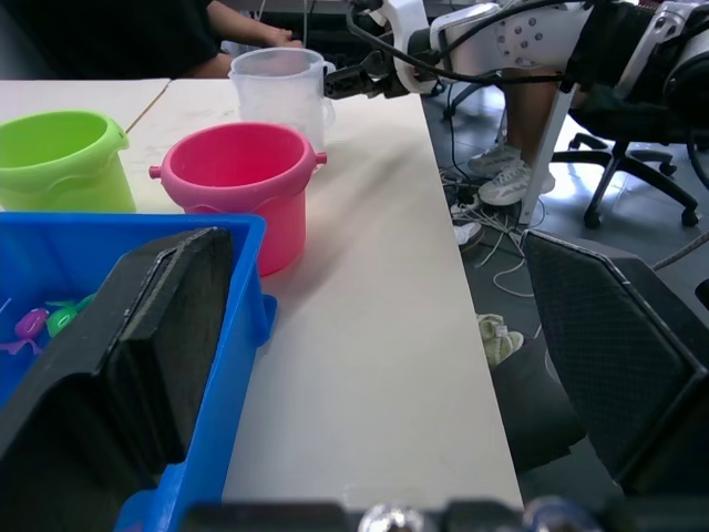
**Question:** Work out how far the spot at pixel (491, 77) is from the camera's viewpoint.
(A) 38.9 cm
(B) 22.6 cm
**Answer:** A

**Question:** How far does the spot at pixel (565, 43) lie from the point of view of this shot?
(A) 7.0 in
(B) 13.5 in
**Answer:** B

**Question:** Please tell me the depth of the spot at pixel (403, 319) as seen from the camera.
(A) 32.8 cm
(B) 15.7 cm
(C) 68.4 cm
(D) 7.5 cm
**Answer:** A

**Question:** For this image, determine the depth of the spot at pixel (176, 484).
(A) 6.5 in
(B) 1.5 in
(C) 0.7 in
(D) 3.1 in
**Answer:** A

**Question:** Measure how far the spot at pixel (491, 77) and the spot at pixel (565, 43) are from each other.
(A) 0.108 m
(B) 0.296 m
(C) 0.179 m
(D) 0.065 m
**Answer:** D

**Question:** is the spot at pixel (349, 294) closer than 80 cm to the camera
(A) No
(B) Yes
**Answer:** B

